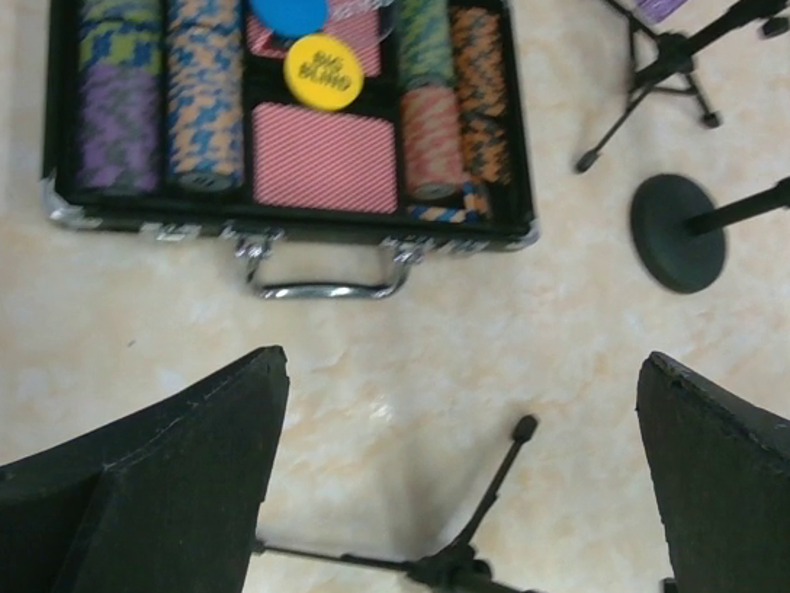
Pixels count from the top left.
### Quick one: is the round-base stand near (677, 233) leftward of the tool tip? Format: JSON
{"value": false}

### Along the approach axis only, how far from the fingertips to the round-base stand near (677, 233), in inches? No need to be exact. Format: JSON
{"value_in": 12}

